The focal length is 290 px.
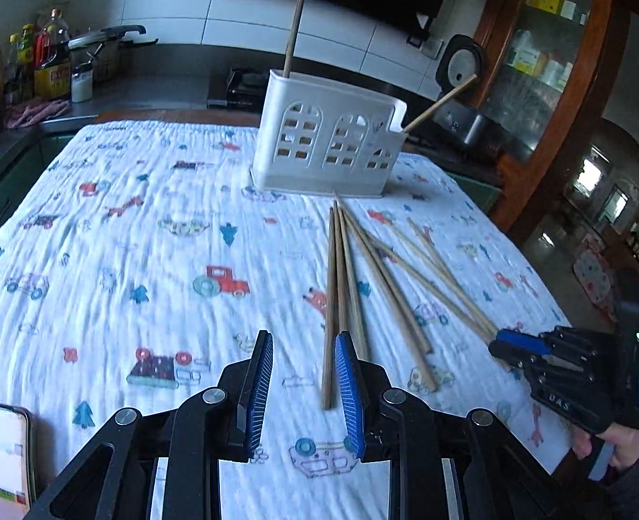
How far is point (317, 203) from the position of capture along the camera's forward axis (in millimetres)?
367

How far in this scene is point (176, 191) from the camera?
307mm

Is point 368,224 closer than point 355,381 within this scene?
No

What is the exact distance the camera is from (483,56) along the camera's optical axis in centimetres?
93.5

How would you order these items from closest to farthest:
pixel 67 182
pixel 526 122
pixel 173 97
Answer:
pixel 67 182 → pixel 173 97 → pixel 526 122

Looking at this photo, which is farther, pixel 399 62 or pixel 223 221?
pixel 399 62

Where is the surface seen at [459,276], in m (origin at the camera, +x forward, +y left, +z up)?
(0.343, -0.177, -0.020)

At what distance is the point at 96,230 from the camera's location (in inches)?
8.92

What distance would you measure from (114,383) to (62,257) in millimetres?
140

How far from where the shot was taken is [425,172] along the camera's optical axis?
1.975 ft

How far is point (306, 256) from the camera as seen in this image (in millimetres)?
287

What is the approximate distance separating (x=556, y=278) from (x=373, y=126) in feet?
10.422

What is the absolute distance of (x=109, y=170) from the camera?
0.993 ft

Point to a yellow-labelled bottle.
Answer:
(53, 64)

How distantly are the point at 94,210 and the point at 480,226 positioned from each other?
598 millimetres

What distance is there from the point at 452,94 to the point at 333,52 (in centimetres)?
94.1

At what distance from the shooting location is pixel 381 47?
1.002 meters

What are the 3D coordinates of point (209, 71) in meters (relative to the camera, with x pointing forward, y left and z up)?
(0.873, 0.396, 0.701)
